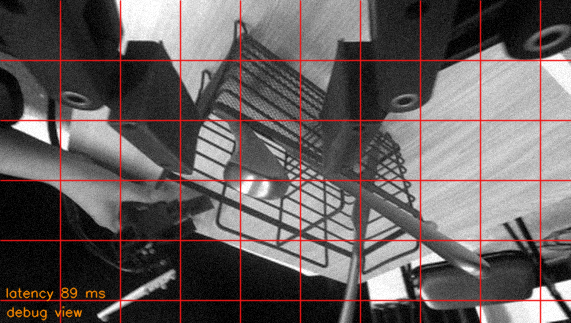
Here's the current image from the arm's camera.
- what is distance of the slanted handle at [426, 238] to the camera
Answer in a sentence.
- Measured from the camera, the slanted handle at [426, 238] is 126 mm away.
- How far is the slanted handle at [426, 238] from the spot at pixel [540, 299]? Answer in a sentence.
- From the slanted handle at [426, 238] to the spot at pixel [540, 299] it is 1863 mm.
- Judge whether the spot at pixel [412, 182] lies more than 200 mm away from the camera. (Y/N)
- Y
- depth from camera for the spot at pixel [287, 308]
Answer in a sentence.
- From where the picture was taken, the spot at pixel [287, 308] is about 1438 mm away.
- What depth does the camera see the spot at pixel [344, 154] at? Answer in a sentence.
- The spot at pixel [344, 154] sits 88 mm from the camera.
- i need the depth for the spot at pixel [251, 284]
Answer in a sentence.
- The estimated depth of the spot at pixel [251, 284] from the camera is 1381 mm.
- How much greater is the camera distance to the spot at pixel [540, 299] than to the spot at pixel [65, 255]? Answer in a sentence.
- The extra depth of the spot at pixel [540, 299] over the spot at pixel [65, 255] is 415 mm.
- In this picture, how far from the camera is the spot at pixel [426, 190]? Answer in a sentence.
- The spot at pixel [426, 190] sits 407 mm from the camera.
